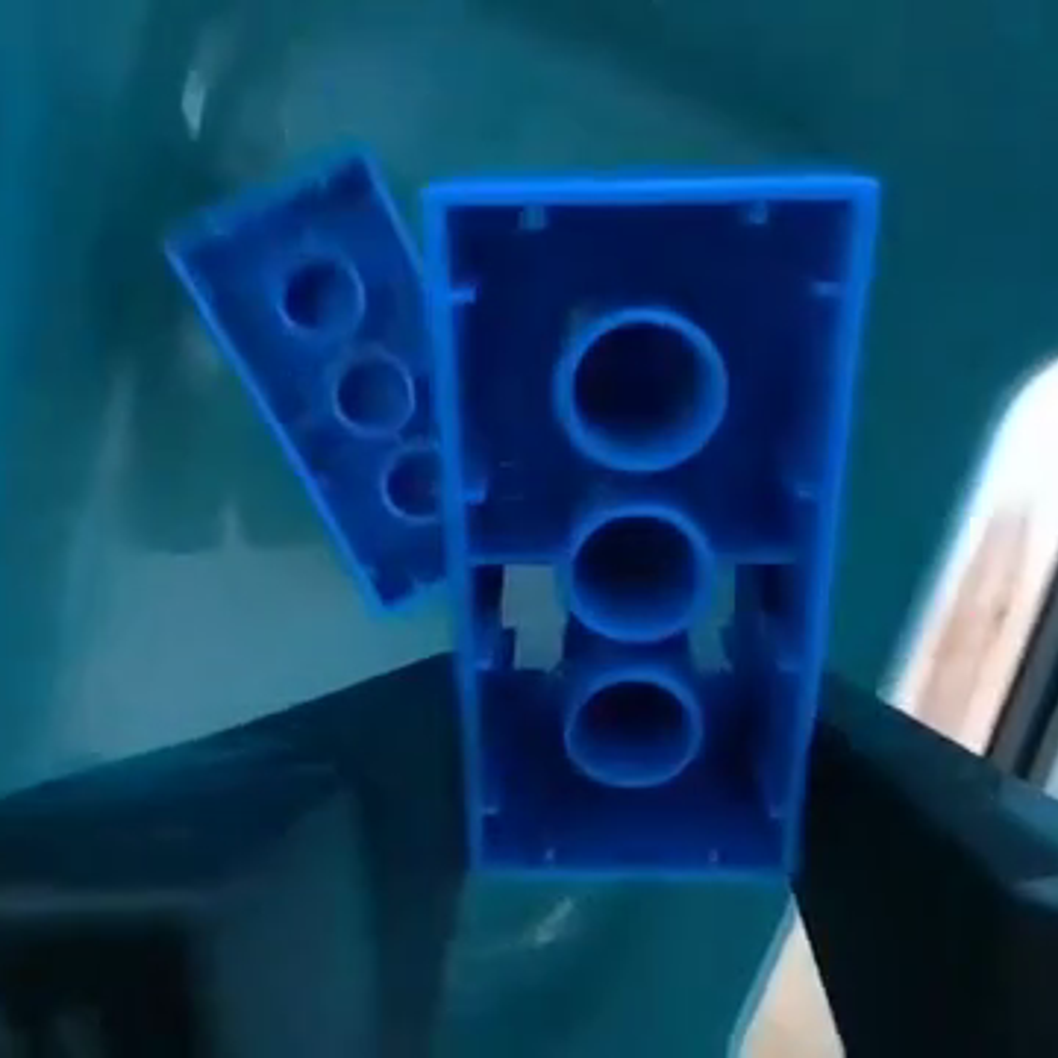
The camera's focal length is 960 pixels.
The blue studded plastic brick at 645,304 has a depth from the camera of 3 inches.
